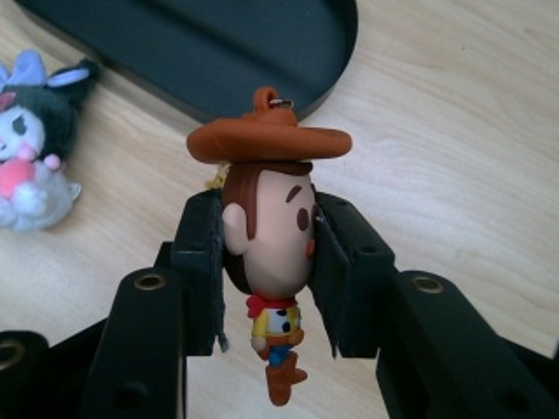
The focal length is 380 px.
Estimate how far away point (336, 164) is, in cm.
28.2
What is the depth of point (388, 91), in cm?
28.9
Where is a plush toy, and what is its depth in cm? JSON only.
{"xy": [23, 103], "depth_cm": 23.9}
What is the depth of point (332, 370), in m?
0.263
